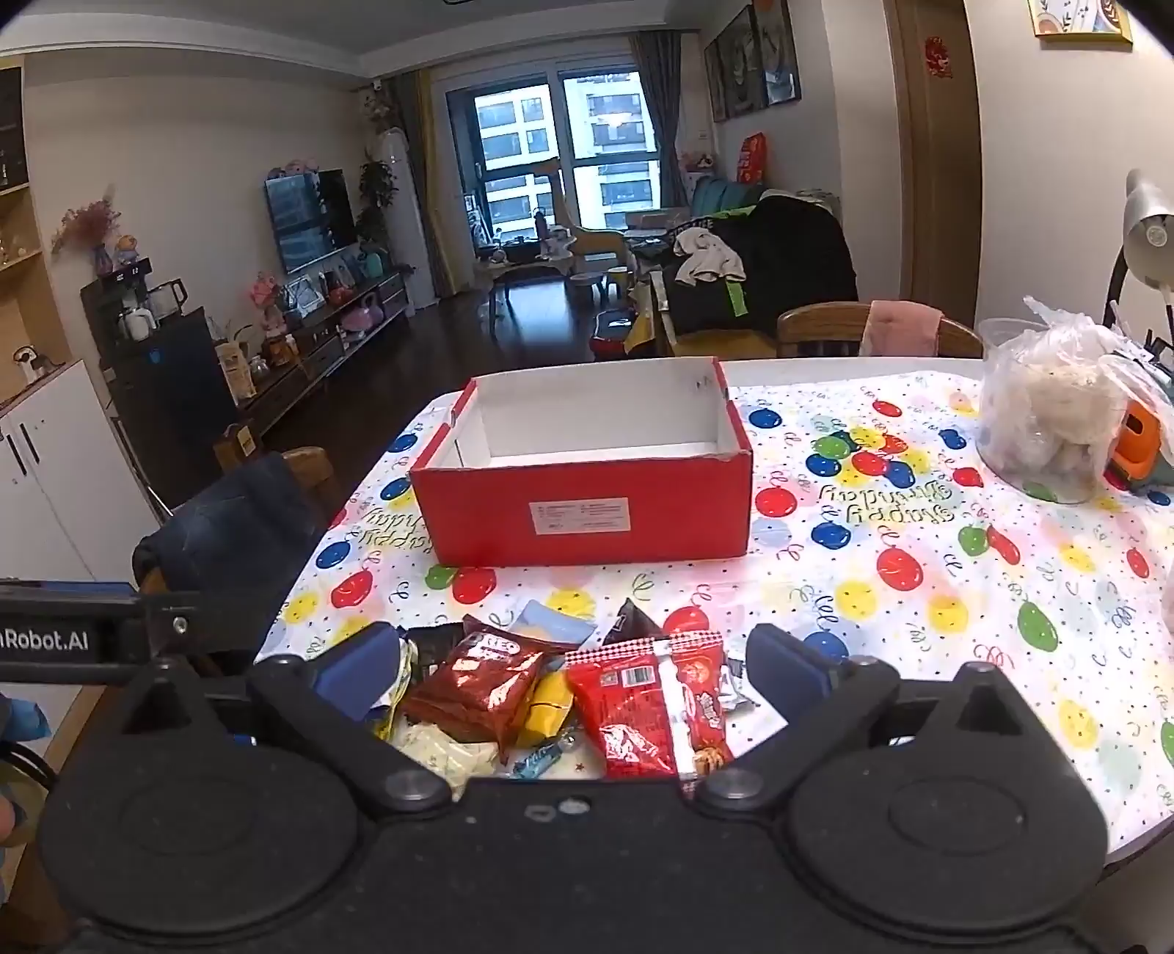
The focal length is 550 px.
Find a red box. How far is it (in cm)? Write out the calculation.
Location: (588, 514)
Edge pixels: (411, 474), (752, 455)
Size in pixels = sqrt((752 - 411)^2 + (474 - 455)^2) = 342 px
Physical size ≈ 27.6 cm
Depth = focal length * physical size / size in pixels = 550 * 27.6 / 342 = 44.4 cm
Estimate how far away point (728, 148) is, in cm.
344.9
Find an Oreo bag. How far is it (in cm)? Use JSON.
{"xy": [481, 683], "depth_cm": 32.1}
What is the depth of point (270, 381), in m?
2.58
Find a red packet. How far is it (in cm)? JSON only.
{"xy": [646, 705], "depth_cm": 30.7}
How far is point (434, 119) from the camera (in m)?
4.05
